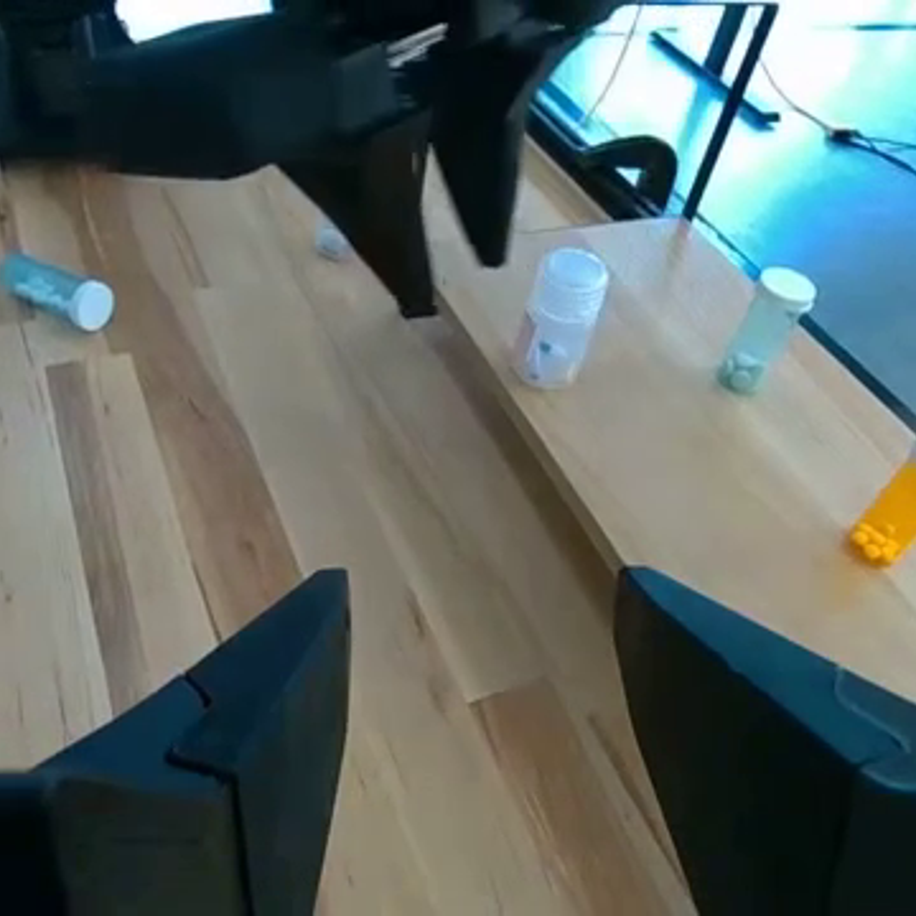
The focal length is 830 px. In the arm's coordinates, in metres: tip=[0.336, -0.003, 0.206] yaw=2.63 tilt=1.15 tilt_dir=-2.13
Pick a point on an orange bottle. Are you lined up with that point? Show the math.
Orange bottle: at (914, 499)
Where the gripper would land, going straight down: below the picture
Gap right in the picture ~ 0.204 m
Gap up in the picture ~ 0.158 m
Picture right, in the arm's axes = (cos(yaw), sin(yaw)) = (cos(2.63), sin(2.63)) = (-0.872, 0.490)
Picture up, in the arm's axes = (-sin(yaw), cos(yaw)) = (-0.490, -0.872)
Move = gap right * picture right + gap up * picture up = 0.204 * (-0.872, 0.490) + 0.158 * (-0.490, -0.872) = (-0.255, -0.038) m
Goal = tip + move = (0.336, -0.003) + (-0.255, -0.038) = (0.081, -0.041) m
Length of the move = sqrt((-0.255)**2 + (-0.038)**2) = 0.258 m
Lined up (within 0.02 m)? 0.258 >= 0.02, so no
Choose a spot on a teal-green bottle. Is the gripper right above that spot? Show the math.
Teal-green bottle: at (762, 332)
Where the gripper would land, going straight down: below the picture
Gap right in the picture ~ 0.172 m
Gap up in the picture ~ 0.265 m
Picture right, in the arm's axes = (cos(yaw), sin(yaw)) = (cos(2.63), sin(2.63)) = (-0.872, 0.490)
Picture up, in the arm's axes = (-sin(yaw), cos(yaw)) = (-0.490, -0.872)
Move = gap right * picture right + gap up * picture up = 0.172 * (-0.872, 0.490) + 0.265 * (-0.490, -0.872) = (-0.280, -0.147) m
Goal = tip + move = (0.336, -0.003) + (-0.280, -0.147) = (0.056, -0.150) m
Length of the move = sqrt((-0.280)**2 + (-0.147)**2) = 0.316 m
Lined up (within 0.02 m)? 0.316 >= 0.02, so no
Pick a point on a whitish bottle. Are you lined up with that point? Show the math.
Whitish bottle: at (558, 321)
Where the gripper would land, going straight down: below the picture
Gap right in the picture ~ 0.068 m
Gap up in the picture ~ 0.251 m
Picture right, in the arm's axes = (cos(yaw), sin(yaw)) = (cos(2.63), sin(2.63)) = (-0.872, 0.490)
Picture up, in the arm's axes = (-sin(yaw), cos(yaw)) = (-0.490, -0.872)
Move = gap right * picture right + gap up * picture up = 0.068 * (-0.872, 0.490) + 0.251 * (-0.490, -0.872) = (-0.182, -0.186) m
Goal = tip + move = (0.336, -0.003) + (-0.182, -0.186) = (0.154, -0.189) m
Length of the move = sqrt((-0.182)**2 + (-0.186)**2) = 0.260 m
Lined up (within 0.02 m)? 0.260 >= 0.02, so no
